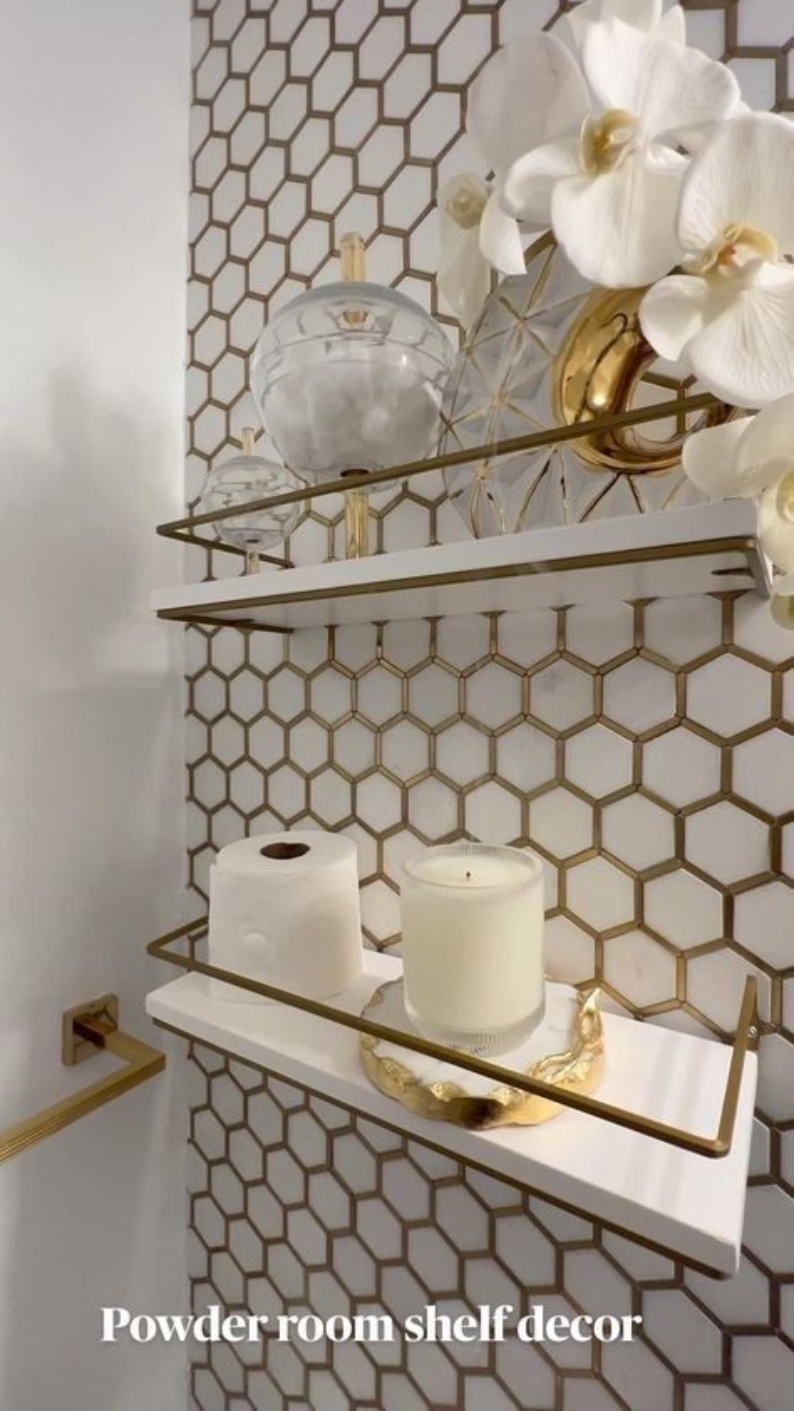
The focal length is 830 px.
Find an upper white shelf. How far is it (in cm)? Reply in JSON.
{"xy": [500, 575], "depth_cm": 45.6}
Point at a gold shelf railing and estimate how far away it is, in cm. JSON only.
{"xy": [489, 1068], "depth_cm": 44.4}
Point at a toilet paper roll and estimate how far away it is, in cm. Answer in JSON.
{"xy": [287, 914], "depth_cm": 59.0}
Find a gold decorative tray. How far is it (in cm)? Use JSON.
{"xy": [476, 1093], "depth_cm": 49.1}
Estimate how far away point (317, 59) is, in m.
0.73
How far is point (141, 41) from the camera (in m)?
0.78
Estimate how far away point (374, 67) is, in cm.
69.1
